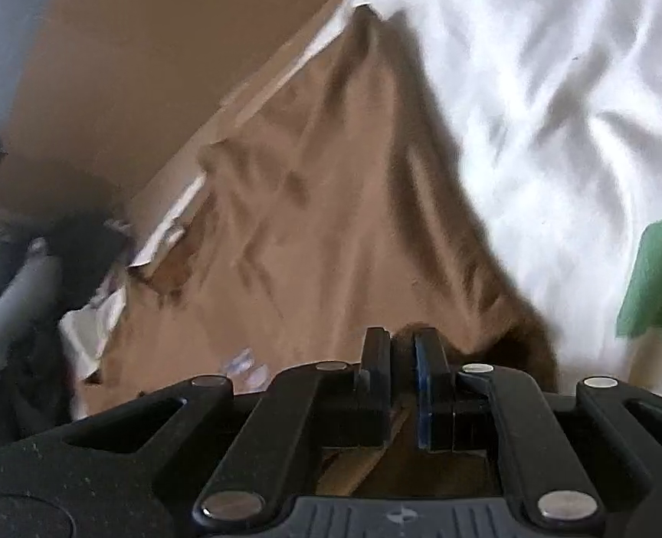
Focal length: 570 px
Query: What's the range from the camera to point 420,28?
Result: Point 420,28 appears at a camera distance of 290 millimeters.
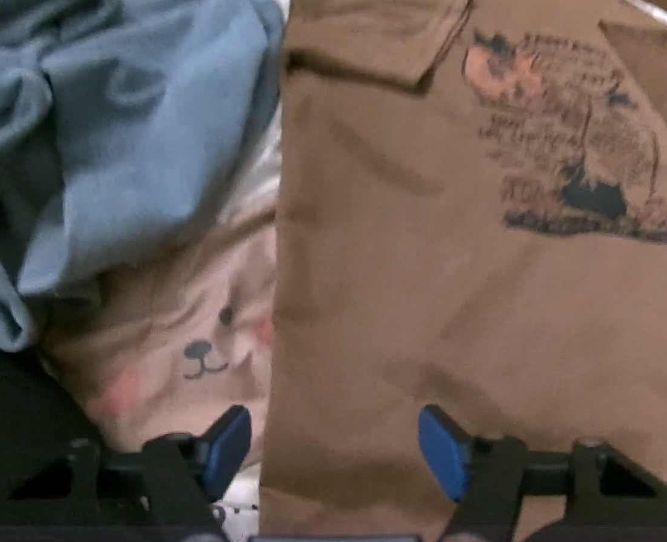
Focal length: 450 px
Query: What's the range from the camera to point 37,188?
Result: Point 37,188 appears at a camera distance of 227 millimeters.
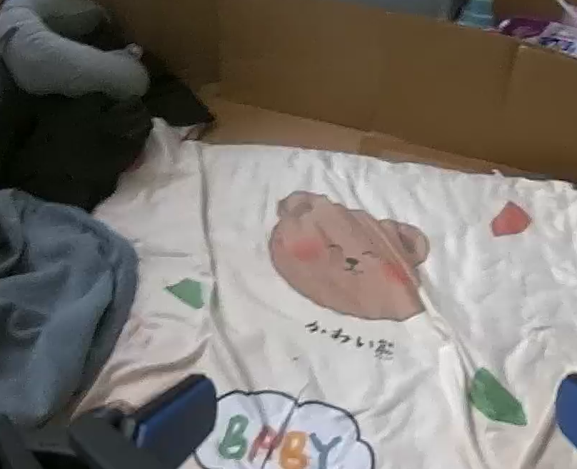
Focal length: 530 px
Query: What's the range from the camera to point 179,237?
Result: Point 179,237 appears at a camera distance of 654 millimeters.
